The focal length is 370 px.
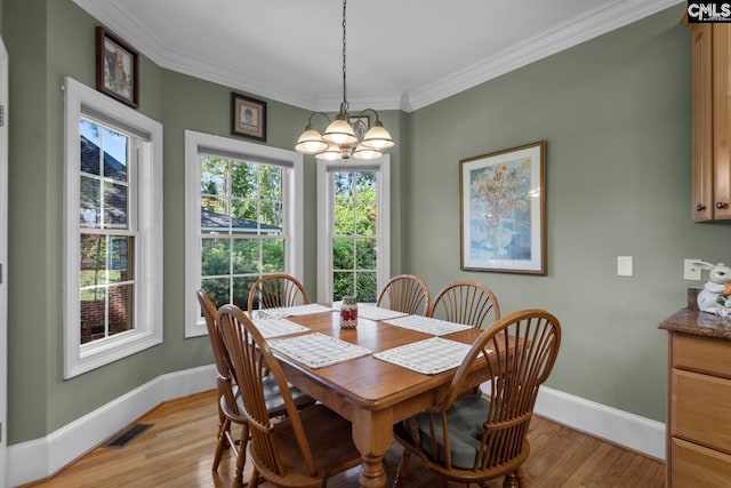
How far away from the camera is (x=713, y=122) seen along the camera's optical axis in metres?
1.69

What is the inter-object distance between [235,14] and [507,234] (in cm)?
245

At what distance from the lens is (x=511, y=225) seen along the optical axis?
9.29 feet

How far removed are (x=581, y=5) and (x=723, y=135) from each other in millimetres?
1214

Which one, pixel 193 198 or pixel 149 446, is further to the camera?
pixel 193 198

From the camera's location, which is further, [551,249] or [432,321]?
[551,249]

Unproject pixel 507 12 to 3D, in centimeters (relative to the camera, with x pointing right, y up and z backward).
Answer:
(91, 149, -236)

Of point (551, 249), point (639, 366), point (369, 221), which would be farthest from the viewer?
point (369, 221)

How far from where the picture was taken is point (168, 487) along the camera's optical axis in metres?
1.85

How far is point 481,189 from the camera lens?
304cm

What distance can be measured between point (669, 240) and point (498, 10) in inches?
68.2

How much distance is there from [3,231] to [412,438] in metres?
2.17

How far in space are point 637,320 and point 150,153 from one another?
11.4 feet

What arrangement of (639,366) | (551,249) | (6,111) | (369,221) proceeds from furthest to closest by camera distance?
(369,221), (551,249), (639,366), (6,111)

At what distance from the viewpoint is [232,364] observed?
1.48 metres

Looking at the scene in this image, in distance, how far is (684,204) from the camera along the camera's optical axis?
2043mm

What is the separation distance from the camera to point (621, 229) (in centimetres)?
229

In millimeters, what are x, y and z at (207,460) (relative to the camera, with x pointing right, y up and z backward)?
(-896, -1222, -2082)

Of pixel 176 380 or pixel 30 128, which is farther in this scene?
pixel 176 380

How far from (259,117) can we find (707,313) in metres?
3.37

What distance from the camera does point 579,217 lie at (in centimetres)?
247

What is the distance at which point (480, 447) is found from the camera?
1.29m

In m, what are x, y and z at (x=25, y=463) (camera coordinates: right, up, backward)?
(-1.75, -1.13, -1.89)
